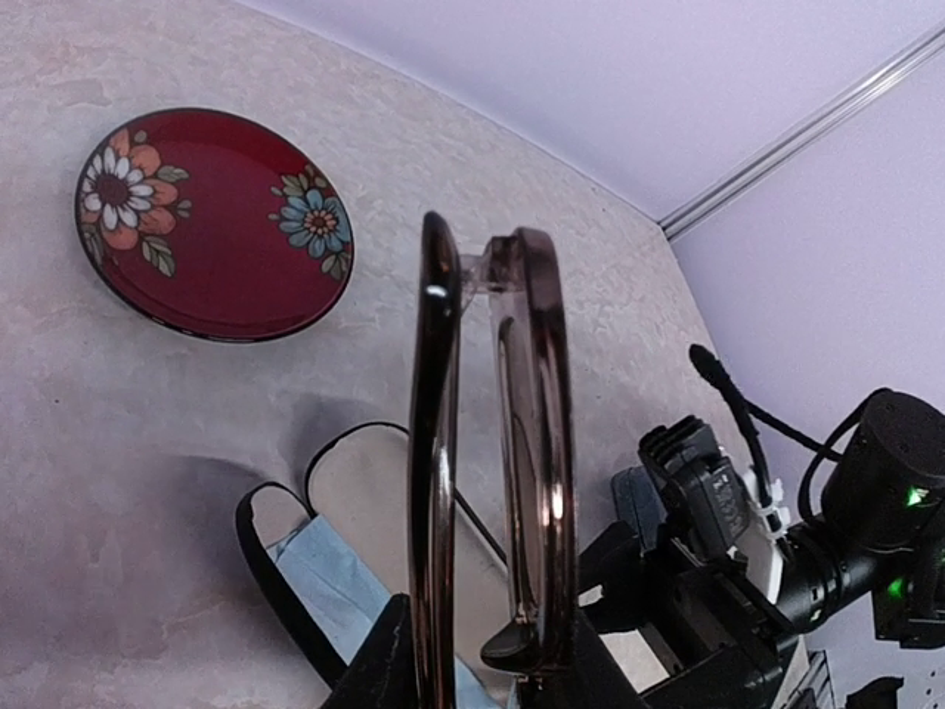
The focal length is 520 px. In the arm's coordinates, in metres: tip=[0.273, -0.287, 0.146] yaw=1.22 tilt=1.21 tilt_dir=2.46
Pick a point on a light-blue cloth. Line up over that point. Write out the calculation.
Light-blue cloth: at (335, 587)
Spot straight below the gripper: (260, 638)
Gap right in the picture ≈ 0.030 m
Gap up in the picture ≈ 0.028 m
Picture right, in the arm's axes = (cos(yaw), sin(yaw)) = (cos(1.22), sin(1.22)) = (0.344, 0.939)
Picture up, in the arm's axes = (-sin(yaw), cos(yaw)) = (-0.939, 0.344)
Move = gap right × picture right + gap up × picture up = 0.030 × (0.344, 0.939) + 0.028 × (-0.939, 0.344) = (-0.016, 0.038) m
Target = tip + move = (0.273, -0.287) + (-0.016, 0.038) = (0.257, -0.249) m
Length of the move = √((-0.016)² + 0.038²) = 0.041 m
Lined up to begin with (within 0.02 m)? 0.041 ≥ 0.02, so no
